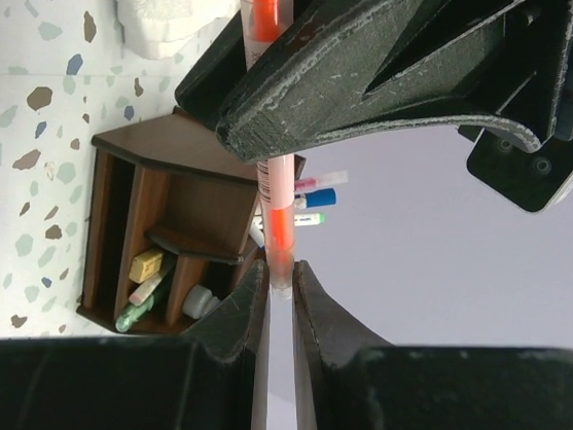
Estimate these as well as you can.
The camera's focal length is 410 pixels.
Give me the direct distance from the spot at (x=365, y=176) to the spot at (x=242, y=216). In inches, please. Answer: ~13.4 inches
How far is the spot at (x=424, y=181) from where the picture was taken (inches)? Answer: ~24.4 inches
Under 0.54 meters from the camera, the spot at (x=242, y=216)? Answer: yes
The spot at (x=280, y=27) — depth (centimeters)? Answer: ~7.8 centimeters
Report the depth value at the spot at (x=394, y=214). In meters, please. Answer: ~0.646 meters
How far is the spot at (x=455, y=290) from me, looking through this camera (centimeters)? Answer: ~65.7 centimeters
